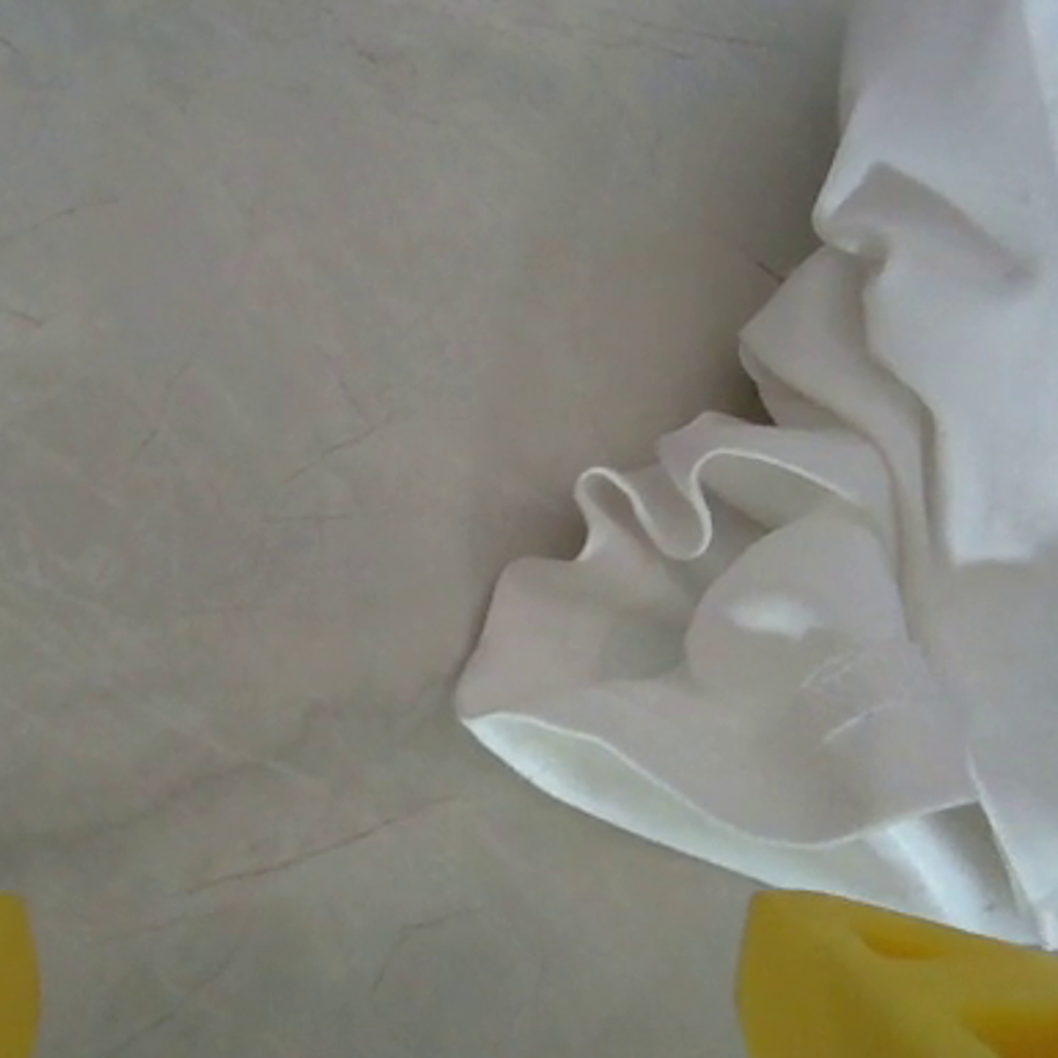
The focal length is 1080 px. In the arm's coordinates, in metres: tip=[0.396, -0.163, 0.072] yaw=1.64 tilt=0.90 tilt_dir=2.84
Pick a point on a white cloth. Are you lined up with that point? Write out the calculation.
White cloth: at (757, 702)
Spot straight below the gripper: (219, 953)
Gap right in the image ≈ 0.071 m
Gap up in the image ≈ 0.032 m
Image right, in the arm's axes = (cos(yaw), sin(yaw)) = (cos(1.64), sin(1.64)) = (-0.069, 0.998)
Image up, in the arm's axes = (-sin(yaw), cos(yaw)) = (-0.998, -0.069)
Move = gap right * image right + gap up * image up = 0.071 * (-0.069, 0.998) + 0.032 * (-0.998, -0.069) = (-0.037, 0.069) m
Goal = tip + move = (0.396, -0.163) + (-0.037, 0.069) = (0.359, -0.094) m
Length of the move = sqrt((-0.037)^2 + 0.069^2) = 0.078 m
Lined up (within 0.02 m)? 0.078 >= 0.02, so no
